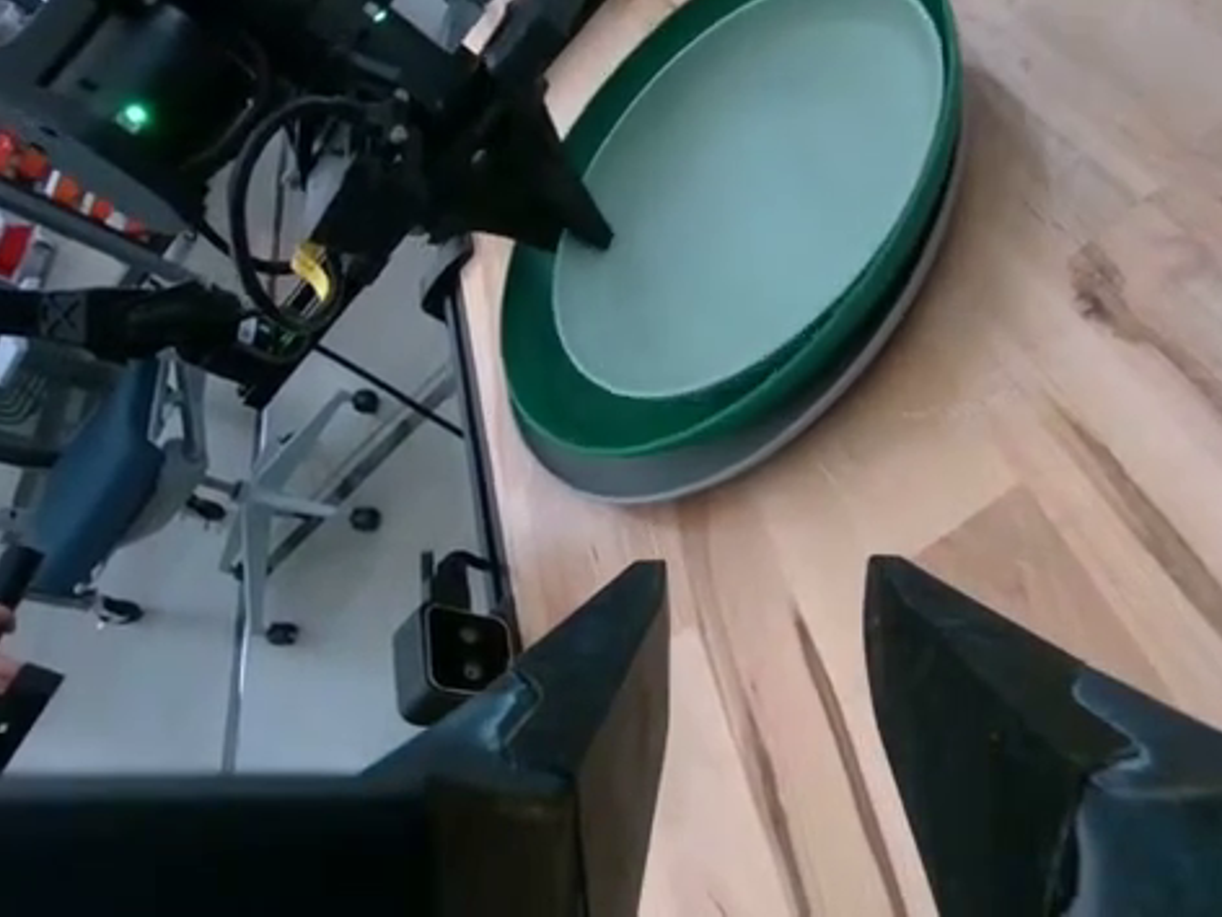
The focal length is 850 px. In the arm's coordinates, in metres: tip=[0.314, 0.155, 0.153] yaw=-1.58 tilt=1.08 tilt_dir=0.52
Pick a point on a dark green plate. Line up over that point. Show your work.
Dark green plate: pixel (599, 423)
Where the gripper would land: (1173, 744)
Gap right in the picture ~ -0.184 m
Gap up in the picture ~ 0.149 m
Picture right, in the arm's axes = (cos(yaw), sin(yaw)) = (cos(-1.58), sin(-1.58)) = (-0.009, -1.000)
Picture up, in the arm's axes = (-sin(yaw), cos(yaw)) = (1.000, -0.009)
Move = gap right * picture right + gap up * picture up = -0.184 * (-0.009, -1.000) + 0.149 * (1.000, -0.009) = (0.151, 0.183) m
Target = tip + move = (0.314, 0.155) + (0.151, 0.183) = (0.465, 0.338) m
Length of the move = sqrt(0.151**2 + 0.183**2) = 0.237 m
Lined up to begin with (within 0.02 m)? 0.237 >= 0.02, so no
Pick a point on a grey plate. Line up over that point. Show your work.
Grey plate: pixel (633, 480)
Where the gripper would land: (1173, 744)
Gap right in the picture ~ -0.171 m
Gap up in the picture ~ 0.120 m
Picture right, in the arm's axes = (cos(yaw), sin(yaw)) = (cos(-1.58), sin(-1.58)) = (-0.009, -1.000)
Picture up, in the arm's axes = (-sin(yaw), cos(yaw)) = (1.000, -0.009)
Move = gap right * picture right + gap up * picture up = -0.171 * (-0.009, -1.000) + 0.120 * (1.000, -0.009) = (0.122, 0.170) m
Target = tip + move = (0.314, 0.155) + (0.122, 0.170) = (0.436, 0.325) m
Length of the move = sqrt(0.122**2 + 0.170**2) = 0.209 m
Lined up to begin with (within 0.02 m)? 0.209 >= 0.02, so no
